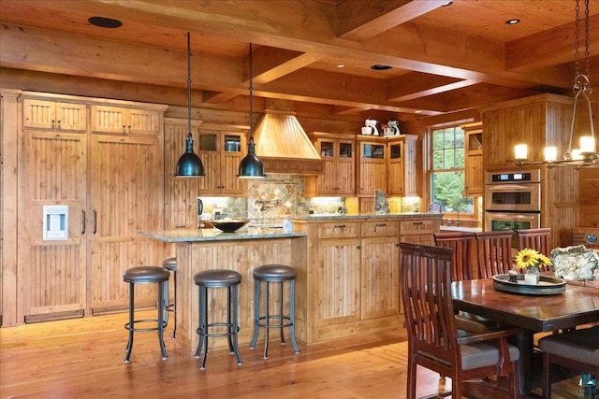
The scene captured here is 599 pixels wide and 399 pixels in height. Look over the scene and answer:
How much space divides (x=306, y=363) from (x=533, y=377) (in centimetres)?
172

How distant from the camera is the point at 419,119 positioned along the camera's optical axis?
26.5 feet

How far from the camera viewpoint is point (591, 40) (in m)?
4.23

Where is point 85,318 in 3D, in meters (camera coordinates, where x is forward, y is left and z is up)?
(5.58, 2.51, -1.40)

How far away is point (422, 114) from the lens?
7742 mm

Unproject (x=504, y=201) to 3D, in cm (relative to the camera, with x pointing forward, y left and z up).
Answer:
(584, -251, -2)

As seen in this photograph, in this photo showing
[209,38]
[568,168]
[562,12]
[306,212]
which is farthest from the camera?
[306,212]

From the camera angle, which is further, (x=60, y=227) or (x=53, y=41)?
(x=60, y=227)

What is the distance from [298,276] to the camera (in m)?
4.67

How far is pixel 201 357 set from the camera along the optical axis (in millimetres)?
4141

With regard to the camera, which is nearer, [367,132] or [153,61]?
[153,61]

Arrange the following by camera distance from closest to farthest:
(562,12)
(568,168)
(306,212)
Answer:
(562,12)
(568,168)
(306,212)

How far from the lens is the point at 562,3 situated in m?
3.86

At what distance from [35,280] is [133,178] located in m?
1.59

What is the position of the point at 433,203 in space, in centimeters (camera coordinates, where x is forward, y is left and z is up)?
(780, -220, -6)

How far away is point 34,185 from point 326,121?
4.52 metres

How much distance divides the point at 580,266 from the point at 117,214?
4.88 m

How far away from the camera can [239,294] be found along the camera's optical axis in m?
4.50

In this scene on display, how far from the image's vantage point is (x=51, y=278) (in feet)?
17.9

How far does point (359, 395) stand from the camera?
11.0 ft

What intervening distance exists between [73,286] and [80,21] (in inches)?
118

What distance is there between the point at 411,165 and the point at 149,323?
4.93 metres

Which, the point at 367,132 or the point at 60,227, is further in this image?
the point at 367,132
